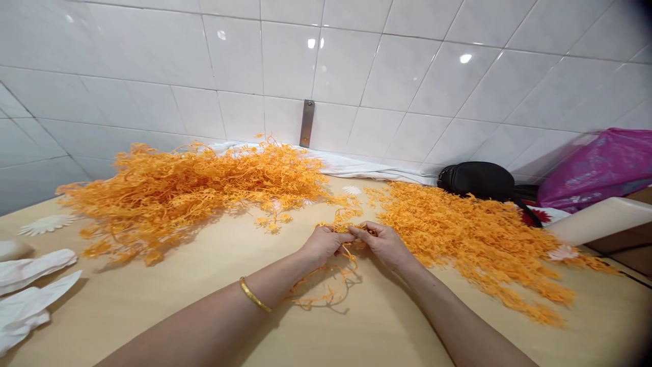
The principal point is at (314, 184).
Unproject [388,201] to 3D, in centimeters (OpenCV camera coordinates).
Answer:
(22.4, 6.8, 48.4)

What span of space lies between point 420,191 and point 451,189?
13.3 cm

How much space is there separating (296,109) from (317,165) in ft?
0.861

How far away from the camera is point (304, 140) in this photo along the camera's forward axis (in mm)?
570

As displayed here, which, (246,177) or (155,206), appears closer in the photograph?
(155,206)

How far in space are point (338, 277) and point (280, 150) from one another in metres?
0.394

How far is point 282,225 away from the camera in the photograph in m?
0.343

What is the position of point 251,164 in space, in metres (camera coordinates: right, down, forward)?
(-0.165, -0.067, 0.413)

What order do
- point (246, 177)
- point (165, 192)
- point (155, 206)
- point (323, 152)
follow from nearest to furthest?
point (155, 206)
point (165, 192)
point (246, 177)
point (323, 152)

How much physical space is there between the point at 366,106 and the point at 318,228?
496 millimetres

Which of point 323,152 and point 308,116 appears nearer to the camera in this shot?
point 308,116

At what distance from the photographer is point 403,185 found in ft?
1.855

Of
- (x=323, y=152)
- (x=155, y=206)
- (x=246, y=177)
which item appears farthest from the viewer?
(x=323, y=152)

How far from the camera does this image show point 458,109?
1.575ft

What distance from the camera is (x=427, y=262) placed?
0.296 metres

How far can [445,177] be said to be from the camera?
1.829ft

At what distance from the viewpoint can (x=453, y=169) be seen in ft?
1.813

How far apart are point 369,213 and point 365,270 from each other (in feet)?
0.606

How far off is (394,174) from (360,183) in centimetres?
13.9

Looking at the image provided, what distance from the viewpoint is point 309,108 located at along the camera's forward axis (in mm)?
508

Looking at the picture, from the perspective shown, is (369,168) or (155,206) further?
(369,168)

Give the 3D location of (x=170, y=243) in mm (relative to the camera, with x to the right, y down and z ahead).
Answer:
(-247, 134, 271)

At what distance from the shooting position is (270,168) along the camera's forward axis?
0.402 metres
